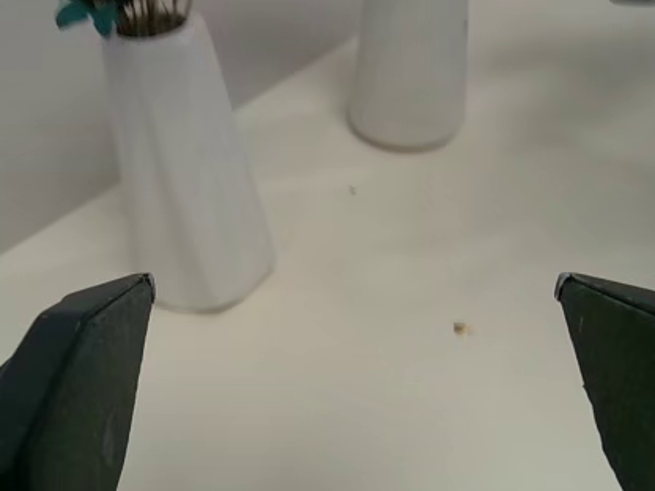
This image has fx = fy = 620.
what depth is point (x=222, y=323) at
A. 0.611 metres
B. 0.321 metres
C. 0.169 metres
B
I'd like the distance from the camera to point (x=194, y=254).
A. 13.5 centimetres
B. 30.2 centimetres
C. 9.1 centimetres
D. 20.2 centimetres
B
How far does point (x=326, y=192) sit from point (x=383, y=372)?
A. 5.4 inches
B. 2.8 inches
A
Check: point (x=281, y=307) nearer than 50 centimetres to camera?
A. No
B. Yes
B
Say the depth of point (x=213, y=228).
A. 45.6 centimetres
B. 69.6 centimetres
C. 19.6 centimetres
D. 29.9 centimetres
D
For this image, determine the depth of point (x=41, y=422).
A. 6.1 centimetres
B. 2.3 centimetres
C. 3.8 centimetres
A
